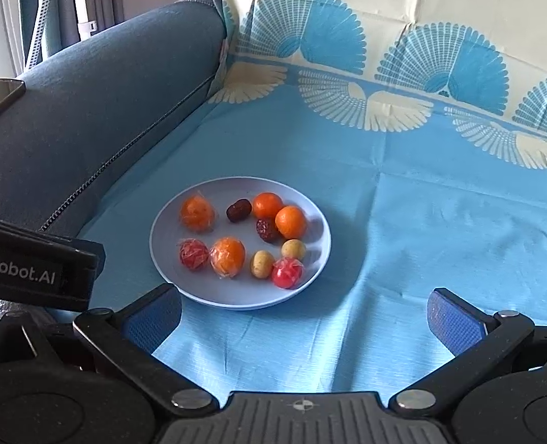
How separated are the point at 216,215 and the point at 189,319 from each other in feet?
0.459

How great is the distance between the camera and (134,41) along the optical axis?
518 mm

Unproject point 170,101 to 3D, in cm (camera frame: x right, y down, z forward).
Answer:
(-16.9, -19.2, 57.9)

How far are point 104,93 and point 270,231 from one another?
0.934 feet

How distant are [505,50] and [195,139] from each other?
58.8 cm

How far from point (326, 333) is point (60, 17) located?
3.202 ft

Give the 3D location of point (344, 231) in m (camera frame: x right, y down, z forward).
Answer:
(0.084, 0.011, 0.444)

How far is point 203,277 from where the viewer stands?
1.248 ft

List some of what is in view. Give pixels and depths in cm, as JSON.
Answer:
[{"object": "pale blue plate", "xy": [165, 225], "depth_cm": 41.5}, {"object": "patterned cloth", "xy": [485, 215], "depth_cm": 46.4}]

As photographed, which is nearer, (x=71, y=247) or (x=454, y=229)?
(x=71, y=247)

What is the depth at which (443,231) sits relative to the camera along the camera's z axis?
1.452ft

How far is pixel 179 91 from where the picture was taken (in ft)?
1.962

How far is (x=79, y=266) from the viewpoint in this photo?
10.6 cm

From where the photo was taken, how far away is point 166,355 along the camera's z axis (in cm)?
32.4

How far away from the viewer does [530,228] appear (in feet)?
1.445

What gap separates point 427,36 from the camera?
610 mm

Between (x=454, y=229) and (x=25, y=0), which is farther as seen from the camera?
(x=25, y=0)

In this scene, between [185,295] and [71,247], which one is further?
[185,295]
